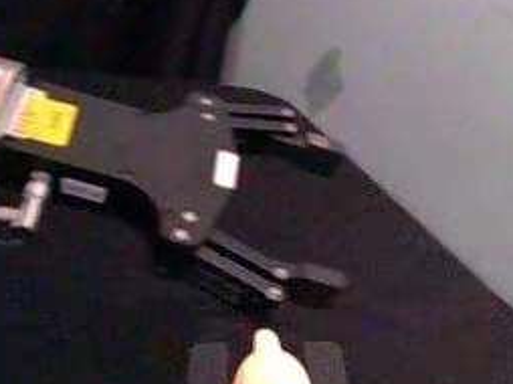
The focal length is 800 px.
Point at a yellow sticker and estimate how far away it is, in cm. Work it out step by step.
Position in the image: (45, 120)
Opposite edges: (22, 112), (73, 125)
Size in pixels = √((73 − 22)² + (125 − 112)²) = 53 px
Real size ≈ 2.2 cm
Distance from the camera = focal length × real size ÷ size in pixels = 800 × 2.2 ÷ 53 = 33.2 cm
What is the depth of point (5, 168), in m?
0.325
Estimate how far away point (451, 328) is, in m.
0.508
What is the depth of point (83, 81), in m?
0.809
